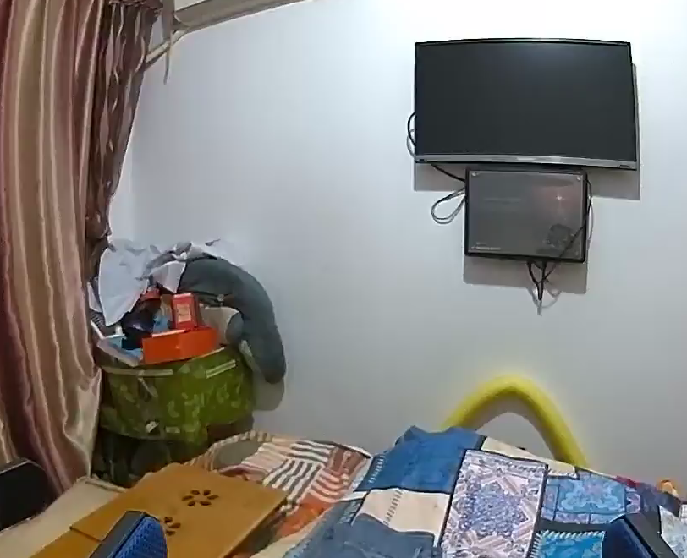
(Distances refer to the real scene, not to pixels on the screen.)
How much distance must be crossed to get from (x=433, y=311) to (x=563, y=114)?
0.798 metres

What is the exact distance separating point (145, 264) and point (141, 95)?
2.723ft

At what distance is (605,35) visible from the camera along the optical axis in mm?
1444

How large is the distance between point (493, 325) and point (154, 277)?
1311 mm

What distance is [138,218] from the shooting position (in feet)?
7.501

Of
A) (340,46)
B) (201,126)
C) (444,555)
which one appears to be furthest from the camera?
(201,126)

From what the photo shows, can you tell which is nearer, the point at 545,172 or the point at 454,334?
the point at 545,172

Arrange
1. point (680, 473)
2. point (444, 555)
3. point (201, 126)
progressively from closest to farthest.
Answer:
1. point (444, 555)
2. point (680, 473)
3. point (201, 126)

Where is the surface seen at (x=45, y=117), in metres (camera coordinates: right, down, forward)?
(-1.127, -0.660, 1.700)

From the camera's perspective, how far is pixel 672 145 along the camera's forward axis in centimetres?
139.7

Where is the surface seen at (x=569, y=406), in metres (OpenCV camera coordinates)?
(0.762, 0.410, 1.604)

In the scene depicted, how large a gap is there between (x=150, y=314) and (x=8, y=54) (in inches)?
46.39

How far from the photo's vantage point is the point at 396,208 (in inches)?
71.02

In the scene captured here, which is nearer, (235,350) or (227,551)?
(227,551)

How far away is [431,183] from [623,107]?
69.3 cm

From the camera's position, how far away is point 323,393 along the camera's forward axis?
1.974 m

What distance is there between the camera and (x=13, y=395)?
150.6 centimetres

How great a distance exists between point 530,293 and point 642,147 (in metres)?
0.622

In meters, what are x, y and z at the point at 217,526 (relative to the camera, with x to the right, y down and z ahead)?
(-0.252, 0.466, 0.907)

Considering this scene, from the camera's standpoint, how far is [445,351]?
177.2cm

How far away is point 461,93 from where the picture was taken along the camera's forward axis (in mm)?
1600

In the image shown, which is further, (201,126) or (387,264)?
(201,126)

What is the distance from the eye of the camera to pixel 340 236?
6.225ft
